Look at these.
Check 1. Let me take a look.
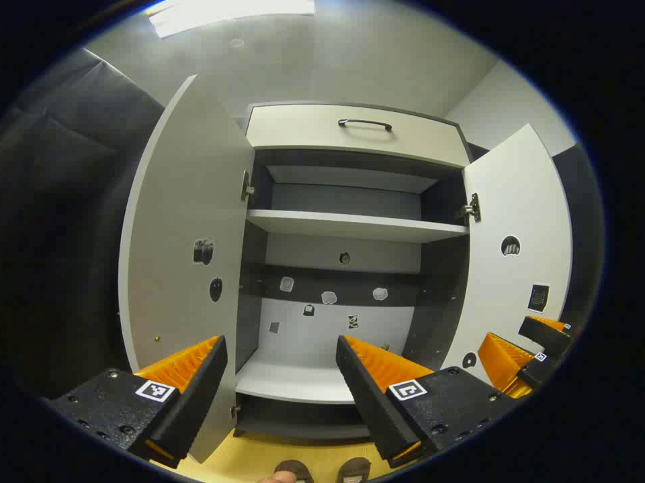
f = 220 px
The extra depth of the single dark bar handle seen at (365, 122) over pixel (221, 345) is 310mm.
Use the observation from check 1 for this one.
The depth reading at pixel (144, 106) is 450mm.
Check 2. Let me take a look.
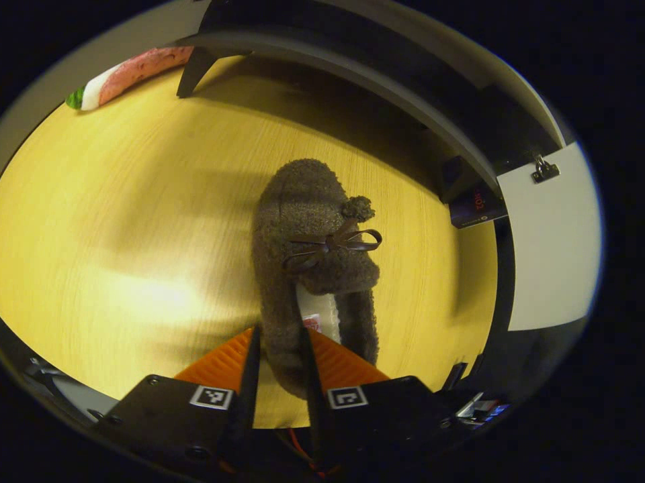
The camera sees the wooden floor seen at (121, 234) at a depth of 124mm.
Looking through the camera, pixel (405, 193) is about 301mm away.
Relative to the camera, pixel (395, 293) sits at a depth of 257mm.
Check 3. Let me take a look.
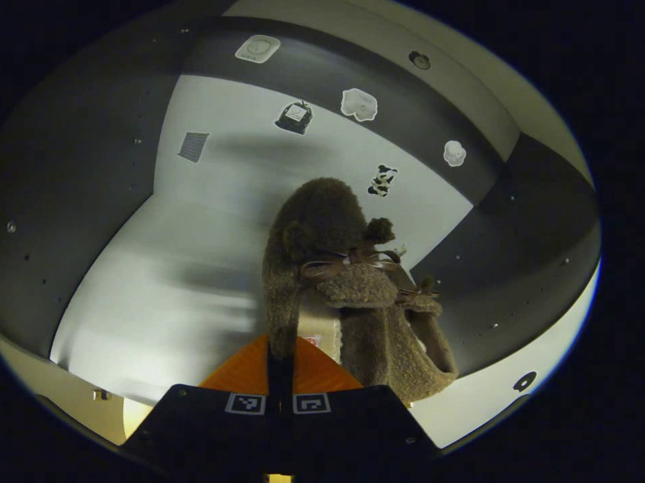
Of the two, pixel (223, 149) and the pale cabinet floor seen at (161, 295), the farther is pixel (223, 149).
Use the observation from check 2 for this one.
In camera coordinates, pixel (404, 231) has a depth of 283mm.
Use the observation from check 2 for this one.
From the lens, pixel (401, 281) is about 265mm away.
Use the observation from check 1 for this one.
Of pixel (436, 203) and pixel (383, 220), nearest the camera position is pixel (383, 220).
